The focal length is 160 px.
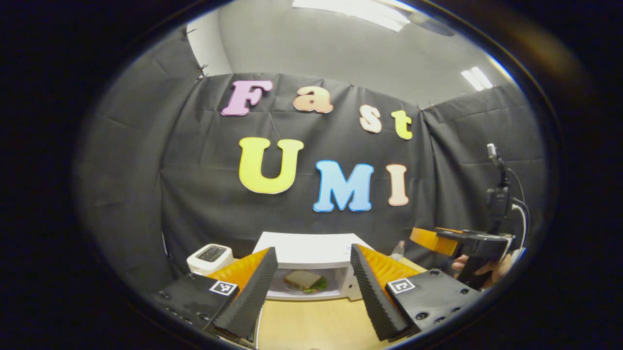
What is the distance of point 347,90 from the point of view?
0.963 metres

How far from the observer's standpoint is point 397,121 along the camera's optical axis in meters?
1.003

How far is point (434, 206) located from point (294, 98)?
4.473ft

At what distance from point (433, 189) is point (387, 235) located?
57.7 cm

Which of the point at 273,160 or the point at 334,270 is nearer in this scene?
the point at 334,270

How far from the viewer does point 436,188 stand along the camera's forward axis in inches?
37.06

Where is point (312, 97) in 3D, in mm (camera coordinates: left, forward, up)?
(0, 899, 610)

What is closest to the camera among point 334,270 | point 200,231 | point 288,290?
point 288,290

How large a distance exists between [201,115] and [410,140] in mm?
1511

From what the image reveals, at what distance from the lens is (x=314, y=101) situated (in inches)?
35.43

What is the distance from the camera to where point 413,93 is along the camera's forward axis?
1489mm

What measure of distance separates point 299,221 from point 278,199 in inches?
6.97

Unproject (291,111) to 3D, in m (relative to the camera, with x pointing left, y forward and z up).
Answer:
(0.127, 0.879, 0.474)

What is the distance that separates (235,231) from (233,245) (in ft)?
0.309

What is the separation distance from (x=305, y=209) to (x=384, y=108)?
1.028m

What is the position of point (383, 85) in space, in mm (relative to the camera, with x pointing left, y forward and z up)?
(-913, 1486, 1356)

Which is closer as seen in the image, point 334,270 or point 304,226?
point 334,270

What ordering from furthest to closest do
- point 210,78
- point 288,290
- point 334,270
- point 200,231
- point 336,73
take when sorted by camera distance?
point 336,73
point 210,78
point 200,231
point 334,270
point 288,290

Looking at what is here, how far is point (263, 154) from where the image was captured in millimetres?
811

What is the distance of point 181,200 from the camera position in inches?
24.54

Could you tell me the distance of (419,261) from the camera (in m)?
0.822

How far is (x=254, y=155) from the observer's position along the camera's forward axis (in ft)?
2.595

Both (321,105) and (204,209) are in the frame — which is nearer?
(204,209)
